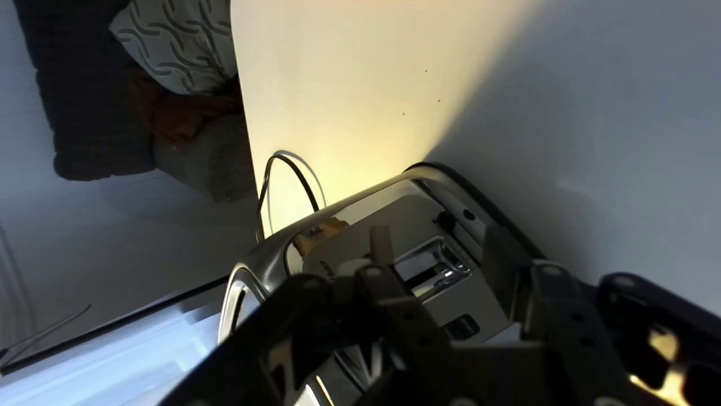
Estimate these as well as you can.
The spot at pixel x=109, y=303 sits one hundred seventy-six centimetres from the camera.
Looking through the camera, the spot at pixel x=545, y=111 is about twenty-seven centimetres away.
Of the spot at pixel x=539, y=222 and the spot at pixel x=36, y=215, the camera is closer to the spot at pixel x=539, y=222.
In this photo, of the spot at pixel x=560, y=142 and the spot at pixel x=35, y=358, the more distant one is the spot at pixel x=35, y=358.
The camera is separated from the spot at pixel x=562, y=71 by twenty-five centimetres.
